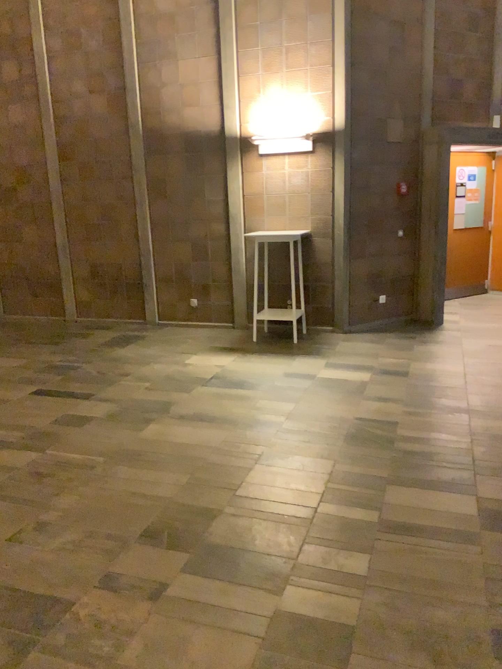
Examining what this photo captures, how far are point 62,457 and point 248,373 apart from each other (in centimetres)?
196

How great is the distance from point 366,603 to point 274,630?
0.37 meters

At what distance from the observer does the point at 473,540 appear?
2.47 m

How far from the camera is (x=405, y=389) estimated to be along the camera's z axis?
14.6 feet

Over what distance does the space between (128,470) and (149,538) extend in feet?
2.38

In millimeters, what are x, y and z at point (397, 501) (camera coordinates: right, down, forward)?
(747, 884, 2811)

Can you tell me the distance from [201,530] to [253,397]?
1.82 metres

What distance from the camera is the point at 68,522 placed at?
8.91ft

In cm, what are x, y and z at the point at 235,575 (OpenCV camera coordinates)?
(-6, 103, 231)

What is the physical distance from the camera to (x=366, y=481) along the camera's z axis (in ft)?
9.96

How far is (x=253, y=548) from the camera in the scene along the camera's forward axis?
97.6 inches

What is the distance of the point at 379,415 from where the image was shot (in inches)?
155

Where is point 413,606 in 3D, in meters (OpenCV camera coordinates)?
(0.62, 1.06, 2.10)

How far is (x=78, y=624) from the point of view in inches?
81.0

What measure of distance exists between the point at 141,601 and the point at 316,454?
1.50 metres

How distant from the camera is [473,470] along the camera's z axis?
3109 mm

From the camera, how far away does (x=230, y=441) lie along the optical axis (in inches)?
141
